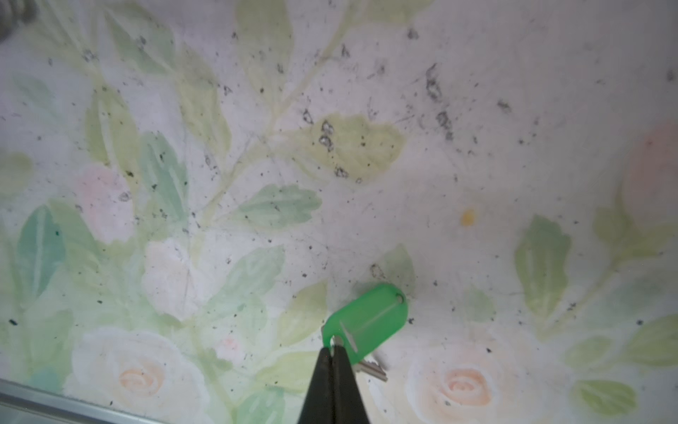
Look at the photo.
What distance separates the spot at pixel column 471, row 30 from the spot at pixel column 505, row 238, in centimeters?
From the spot at pixel column 471, row 30 to the spot at pixel column 505, row 238 it is 9.1 cm.
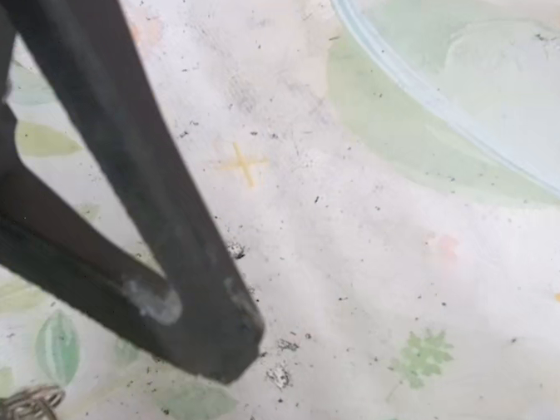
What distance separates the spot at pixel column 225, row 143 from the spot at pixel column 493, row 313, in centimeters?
From the spot at pixel column 225, row 143 to the spot at pixel column 493, row 313 it is 16.9 cm.
